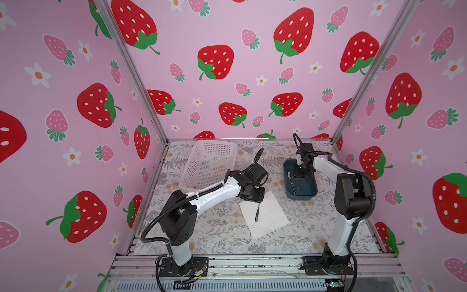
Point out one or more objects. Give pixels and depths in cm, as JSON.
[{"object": "aluminium base rail", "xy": [226, 273], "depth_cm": 74.4}, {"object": "aluminium corner frame post", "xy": [163, 127], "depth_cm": 119.4}, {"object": "right aluminium corner post", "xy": [358, 105], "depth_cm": 103.6}]
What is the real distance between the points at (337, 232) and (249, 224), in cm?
39.6
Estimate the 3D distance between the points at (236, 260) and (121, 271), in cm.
48.6
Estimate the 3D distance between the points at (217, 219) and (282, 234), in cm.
32.3
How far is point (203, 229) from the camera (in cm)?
86.0
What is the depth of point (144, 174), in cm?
102.0
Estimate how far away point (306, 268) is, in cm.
74.3
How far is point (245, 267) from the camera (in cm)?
76.5
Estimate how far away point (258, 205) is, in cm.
93.2
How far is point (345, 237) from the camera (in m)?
0.60
